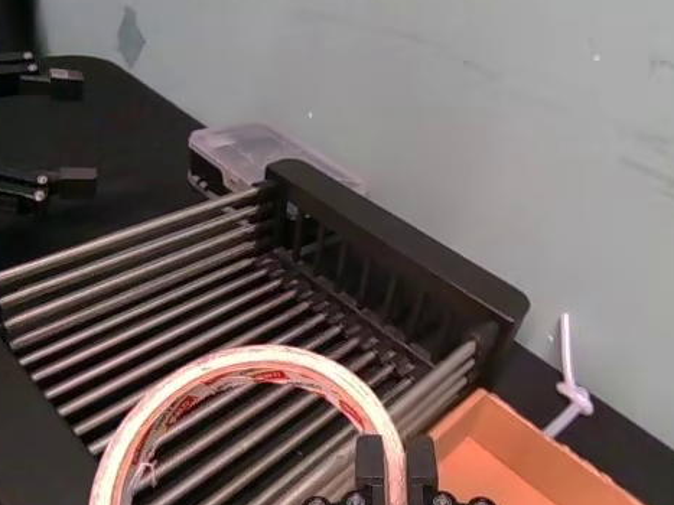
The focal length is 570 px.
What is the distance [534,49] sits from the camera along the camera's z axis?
1.204ft

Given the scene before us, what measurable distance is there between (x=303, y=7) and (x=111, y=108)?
29.0 centimetres

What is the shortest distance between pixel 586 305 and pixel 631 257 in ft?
0.162

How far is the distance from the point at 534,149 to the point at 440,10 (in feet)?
0.403

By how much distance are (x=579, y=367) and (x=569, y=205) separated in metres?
0.121

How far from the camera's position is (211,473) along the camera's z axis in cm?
29.7

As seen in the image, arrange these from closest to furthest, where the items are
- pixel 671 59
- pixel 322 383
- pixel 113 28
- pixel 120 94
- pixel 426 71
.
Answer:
1. pixel 322 383
2. pixel 671 59
3. pixel 426 71
4. pixel 120 94
5. pixel 113 28

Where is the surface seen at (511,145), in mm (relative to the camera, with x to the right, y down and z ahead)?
(124, -76, 399)

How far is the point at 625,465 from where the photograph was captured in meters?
0.345

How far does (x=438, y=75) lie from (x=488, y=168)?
8.0cm

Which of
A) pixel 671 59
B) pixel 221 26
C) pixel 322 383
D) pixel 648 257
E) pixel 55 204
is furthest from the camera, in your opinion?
pixel 221 26

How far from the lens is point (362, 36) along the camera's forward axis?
474mm

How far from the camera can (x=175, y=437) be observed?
31.6 cm

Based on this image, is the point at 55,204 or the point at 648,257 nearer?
the point at 648,257

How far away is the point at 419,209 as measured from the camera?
48.1 centimetres

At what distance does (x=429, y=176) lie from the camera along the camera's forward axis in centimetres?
46.3

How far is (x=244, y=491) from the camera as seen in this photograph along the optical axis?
297 mm

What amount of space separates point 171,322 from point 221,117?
0.341 m

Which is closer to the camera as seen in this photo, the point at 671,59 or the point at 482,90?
the point at 671,59

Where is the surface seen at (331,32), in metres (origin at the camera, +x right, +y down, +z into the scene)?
(-0.004, -0.190, 0.501)

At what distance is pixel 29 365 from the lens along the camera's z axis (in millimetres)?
344

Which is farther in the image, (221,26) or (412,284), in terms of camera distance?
(221,26)

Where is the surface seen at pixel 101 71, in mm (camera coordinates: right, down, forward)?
(-311, -240, 782)
